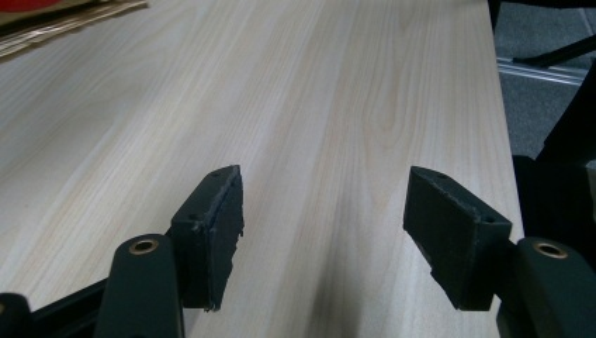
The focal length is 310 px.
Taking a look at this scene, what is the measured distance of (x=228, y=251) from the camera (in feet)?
0.278

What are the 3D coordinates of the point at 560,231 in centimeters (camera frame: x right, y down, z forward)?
(19.6, 4.7, 22.7)

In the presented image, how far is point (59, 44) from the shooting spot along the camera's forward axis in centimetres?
22.4

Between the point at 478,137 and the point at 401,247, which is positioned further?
the point at 478,137

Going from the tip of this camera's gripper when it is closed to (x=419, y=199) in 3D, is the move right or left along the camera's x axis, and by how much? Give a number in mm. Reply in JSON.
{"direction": "right", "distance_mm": 28}

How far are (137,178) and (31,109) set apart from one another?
0.310 feet

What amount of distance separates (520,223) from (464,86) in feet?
0.312

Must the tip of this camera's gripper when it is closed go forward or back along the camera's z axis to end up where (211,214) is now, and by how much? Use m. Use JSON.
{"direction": "back", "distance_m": 0.040}

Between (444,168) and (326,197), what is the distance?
6.8 cm

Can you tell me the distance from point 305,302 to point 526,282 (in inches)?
3.48

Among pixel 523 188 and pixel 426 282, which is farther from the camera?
pixel 523 188

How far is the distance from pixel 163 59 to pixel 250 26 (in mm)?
70

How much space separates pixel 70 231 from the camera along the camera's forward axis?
146 mm

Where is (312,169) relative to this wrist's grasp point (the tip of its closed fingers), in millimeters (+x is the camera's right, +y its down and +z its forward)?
(-2, -7, 52)

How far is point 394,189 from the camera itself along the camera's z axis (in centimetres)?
15.9

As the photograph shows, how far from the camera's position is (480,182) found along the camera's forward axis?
16.1 centimetres

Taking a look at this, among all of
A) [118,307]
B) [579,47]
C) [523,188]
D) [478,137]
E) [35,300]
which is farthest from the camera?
[579,47]

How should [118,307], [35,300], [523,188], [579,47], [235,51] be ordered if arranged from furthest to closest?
[579,47] → [523,188] → [235,51] → [35,300] → [118,307]

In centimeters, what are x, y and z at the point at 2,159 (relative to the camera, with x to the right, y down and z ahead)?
(-16.5, -0.5, 16.8)

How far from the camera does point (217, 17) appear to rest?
241 mm

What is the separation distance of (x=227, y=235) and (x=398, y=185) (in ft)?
0.347

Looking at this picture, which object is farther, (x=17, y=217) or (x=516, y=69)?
(x=516, y=69)

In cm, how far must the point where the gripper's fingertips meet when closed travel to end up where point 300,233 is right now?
4.1

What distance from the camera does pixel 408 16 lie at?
24.1 cm

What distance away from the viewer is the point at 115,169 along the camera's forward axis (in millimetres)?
165

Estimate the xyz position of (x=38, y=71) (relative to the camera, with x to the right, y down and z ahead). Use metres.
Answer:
(-0.178, -0.067, 0.208)

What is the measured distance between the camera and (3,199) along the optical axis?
0.156 metres
